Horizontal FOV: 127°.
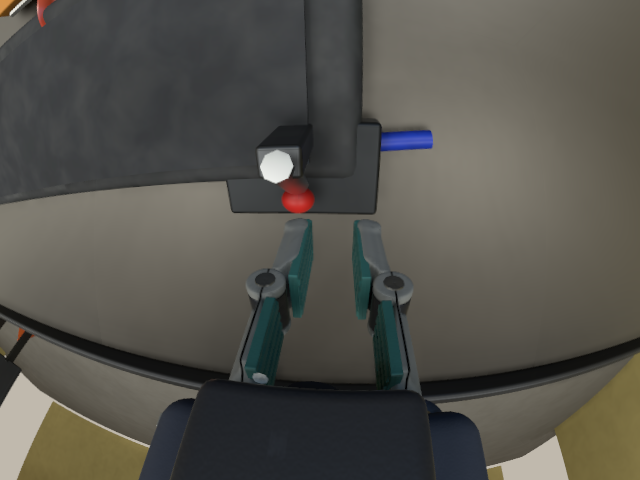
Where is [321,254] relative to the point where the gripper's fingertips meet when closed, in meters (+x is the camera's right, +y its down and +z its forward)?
(-0.004, 0.007, 0.164)

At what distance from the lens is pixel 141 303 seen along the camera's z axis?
0.38 metres

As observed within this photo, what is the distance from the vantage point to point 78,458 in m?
4.54

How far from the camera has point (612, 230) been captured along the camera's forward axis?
24.9 cm

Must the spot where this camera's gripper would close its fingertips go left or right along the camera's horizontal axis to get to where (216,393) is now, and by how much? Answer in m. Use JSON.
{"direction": "left", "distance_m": 0.019}

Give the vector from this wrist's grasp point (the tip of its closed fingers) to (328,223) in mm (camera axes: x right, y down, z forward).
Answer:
(3, -24, 143)

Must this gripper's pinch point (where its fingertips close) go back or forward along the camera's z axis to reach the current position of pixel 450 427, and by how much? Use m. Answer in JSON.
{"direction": "back", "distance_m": 0.092}

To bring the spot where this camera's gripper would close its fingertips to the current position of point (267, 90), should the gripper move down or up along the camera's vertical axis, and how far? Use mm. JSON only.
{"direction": "up", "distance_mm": 113}

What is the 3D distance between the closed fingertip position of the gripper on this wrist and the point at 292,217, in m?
0.15

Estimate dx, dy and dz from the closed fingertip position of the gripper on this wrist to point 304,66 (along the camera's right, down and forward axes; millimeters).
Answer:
(-16, -125, 35)

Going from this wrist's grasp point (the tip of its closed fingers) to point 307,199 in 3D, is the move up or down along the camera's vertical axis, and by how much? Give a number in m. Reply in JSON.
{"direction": "up", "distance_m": 0.039}

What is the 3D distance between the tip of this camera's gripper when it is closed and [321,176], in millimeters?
106

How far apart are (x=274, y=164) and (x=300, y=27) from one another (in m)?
0.10

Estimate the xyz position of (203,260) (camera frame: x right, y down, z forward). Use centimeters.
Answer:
(-13.6, 2.4, 31.8)

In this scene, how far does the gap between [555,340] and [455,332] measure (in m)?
0.24

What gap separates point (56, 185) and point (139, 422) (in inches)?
228.74

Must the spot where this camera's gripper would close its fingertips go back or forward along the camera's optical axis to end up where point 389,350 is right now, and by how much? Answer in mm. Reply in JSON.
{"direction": "back", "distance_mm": 59}

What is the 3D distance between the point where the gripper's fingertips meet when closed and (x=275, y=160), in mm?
59

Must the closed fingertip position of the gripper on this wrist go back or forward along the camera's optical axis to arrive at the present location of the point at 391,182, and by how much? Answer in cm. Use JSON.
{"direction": "forward", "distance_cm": 11.5}

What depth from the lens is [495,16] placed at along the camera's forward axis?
0.16m
